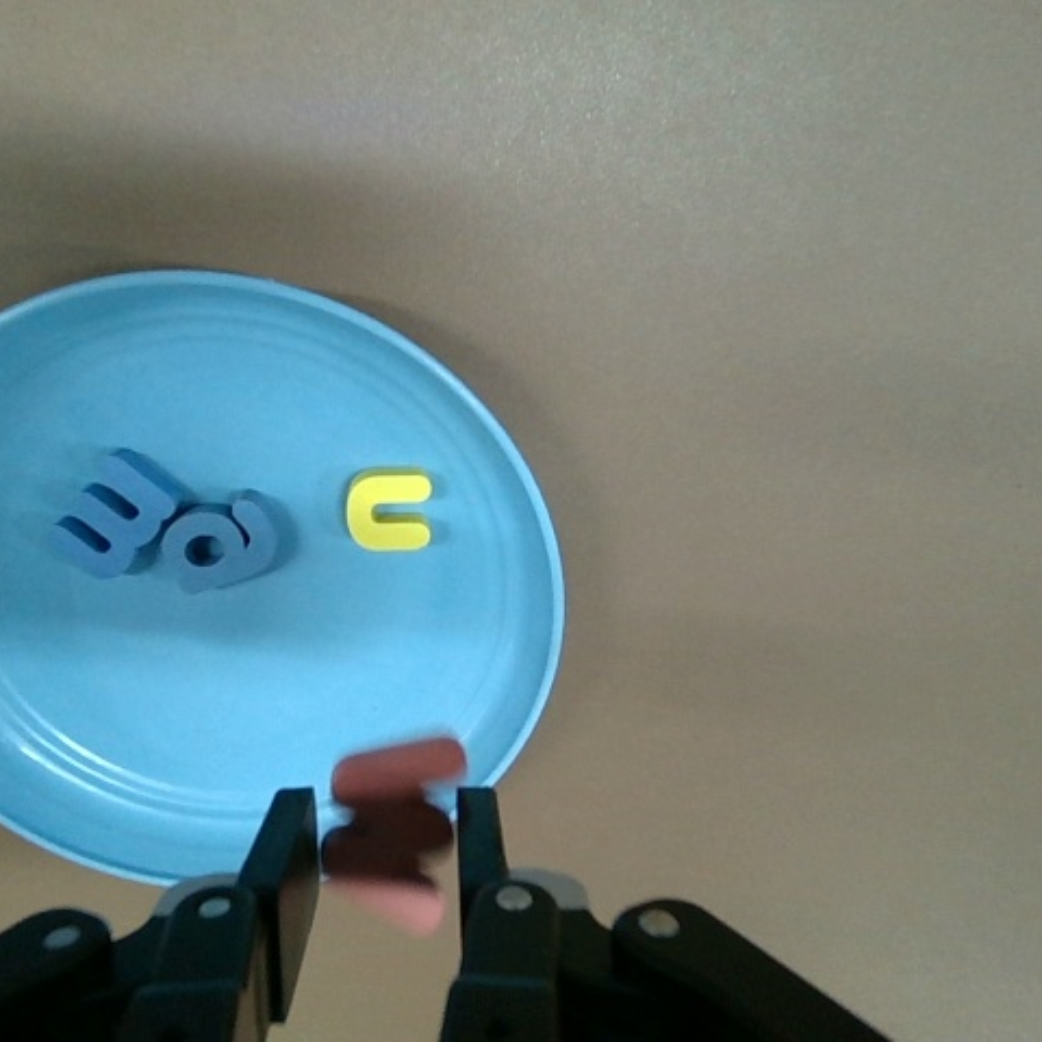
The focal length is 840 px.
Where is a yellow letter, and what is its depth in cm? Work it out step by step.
Position in the image: (359, 513)
Opposite edges: (388, 469), (388, 550)
Size in pixels = 550 - 469 = 81 px
Physical size ≈ 2.4 cm
Depth = focal length * physical size / size in pixels = 840 * 2.4 / 81 = 24.9 cm
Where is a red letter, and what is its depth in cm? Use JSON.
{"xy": [387, 836], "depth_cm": 14.6}
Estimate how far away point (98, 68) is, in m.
0.202
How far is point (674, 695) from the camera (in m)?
0.285
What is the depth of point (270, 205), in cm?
21.6
